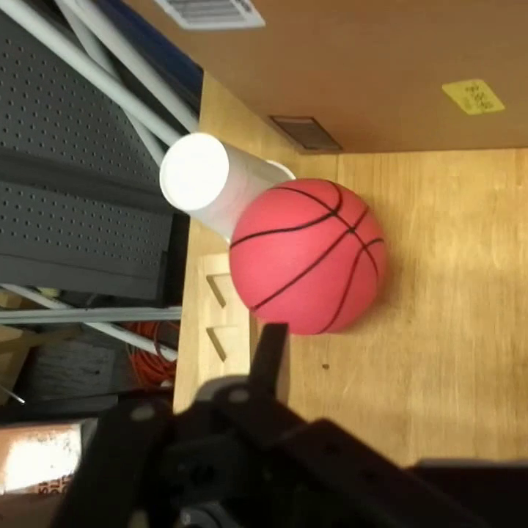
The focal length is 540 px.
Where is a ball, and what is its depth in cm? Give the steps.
Position in the image: (306, 243)
Edges: (236, 226), (380, 285)
Span in the image = √((380 - 236)² + (285 - 226)²) = 156 px
Real span ≈ 10.4 cm
Distance = focal length · real span / span in the image = 540 · 10.4 / 156 = 36.0 cm
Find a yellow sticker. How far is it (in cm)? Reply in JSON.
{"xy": [469, 92], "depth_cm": 32.1}
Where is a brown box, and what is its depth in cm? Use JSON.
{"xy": [349, 63], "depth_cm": 29.6}
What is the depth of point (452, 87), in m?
0.32
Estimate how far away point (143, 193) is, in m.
1.13
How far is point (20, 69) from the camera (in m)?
0.91
